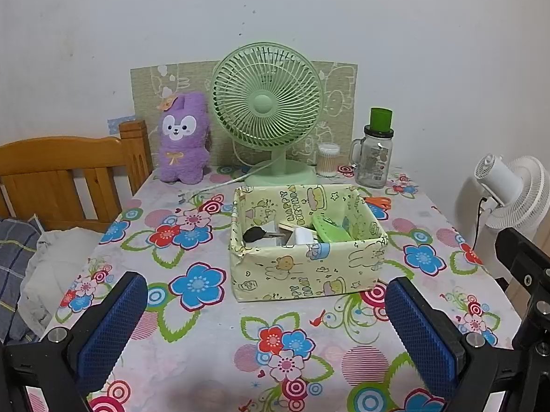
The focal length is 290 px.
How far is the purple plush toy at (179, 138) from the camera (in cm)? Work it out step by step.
True size ≈ 11.3 cm
Endpoints: (160, 138), (206, 138)
Size in the image = 206 - 160 = 46 px
Distance = focal length × true size / size in the image = 290 × 11.3 / 46 = 71.2 cm
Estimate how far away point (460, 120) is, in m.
0.72
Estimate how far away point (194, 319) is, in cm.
34.2
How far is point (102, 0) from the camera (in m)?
0.55
